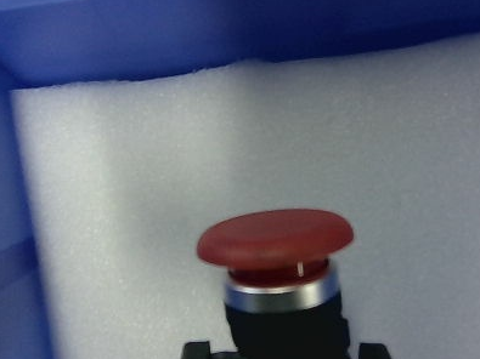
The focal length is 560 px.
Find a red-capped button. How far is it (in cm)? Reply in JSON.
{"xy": [278, 238], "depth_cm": 14.9}
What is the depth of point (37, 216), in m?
0.20
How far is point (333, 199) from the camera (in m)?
0.20
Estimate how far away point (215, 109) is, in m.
0.19
